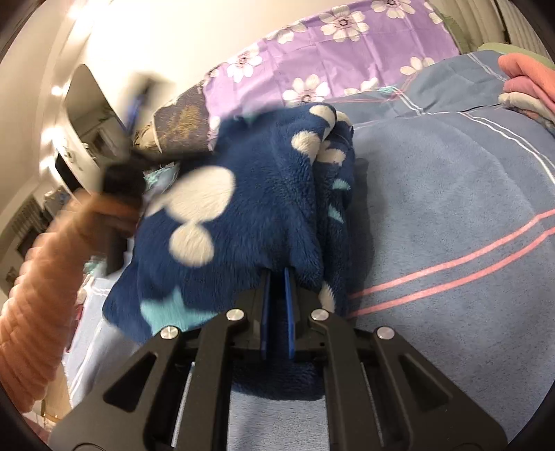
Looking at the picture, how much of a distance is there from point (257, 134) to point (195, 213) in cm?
8.0

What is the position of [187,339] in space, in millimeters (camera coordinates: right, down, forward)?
(-34, 45, 67)

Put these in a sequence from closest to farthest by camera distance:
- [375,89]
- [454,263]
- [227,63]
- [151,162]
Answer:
[454,263] < [151,162] < [375,89] < [227,63]

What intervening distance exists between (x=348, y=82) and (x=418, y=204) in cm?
90.2

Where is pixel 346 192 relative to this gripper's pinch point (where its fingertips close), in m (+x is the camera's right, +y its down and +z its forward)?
(0.046, -0.056, 0.010)

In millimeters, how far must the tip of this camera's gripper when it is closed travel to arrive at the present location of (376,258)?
69

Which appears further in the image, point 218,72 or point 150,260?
point 218,72

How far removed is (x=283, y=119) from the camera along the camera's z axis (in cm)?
17.1

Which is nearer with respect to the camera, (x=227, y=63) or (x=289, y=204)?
(x=289, y=204)

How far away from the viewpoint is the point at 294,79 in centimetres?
87.7

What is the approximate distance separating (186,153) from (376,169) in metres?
0.184

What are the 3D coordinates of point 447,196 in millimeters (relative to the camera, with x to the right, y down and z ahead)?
(135, -20, 129)

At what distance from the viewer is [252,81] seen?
0.959 meters

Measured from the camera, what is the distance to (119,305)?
0.369ft

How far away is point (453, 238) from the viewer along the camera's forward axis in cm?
10.8

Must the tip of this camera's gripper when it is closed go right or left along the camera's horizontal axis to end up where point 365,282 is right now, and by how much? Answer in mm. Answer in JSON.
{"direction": "right", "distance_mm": 58}

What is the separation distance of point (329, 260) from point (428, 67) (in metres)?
0.754

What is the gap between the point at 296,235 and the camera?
11.0 cm

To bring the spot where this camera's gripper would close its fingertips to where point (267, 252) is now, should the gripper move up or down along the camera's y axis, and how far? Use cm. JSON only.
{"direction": "up", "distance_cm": 2.1}

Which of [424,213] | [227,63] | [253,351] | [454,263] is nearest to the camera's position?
[253,351]

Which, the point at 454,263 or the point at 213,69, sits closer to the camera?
the point at 454,263

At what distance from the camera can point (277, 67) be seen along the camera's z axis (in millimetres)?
883

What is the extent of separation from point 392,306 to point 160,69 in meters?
1.839

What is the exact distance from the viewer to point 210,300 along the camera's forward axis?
10.3cm

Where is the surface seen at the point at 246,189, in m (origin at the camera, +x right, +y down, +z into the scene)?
(-0.018, -0.019, 0.124)

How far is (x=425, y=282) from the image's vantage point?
0.342ft

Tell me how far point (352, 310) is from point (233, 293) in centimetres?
7.5
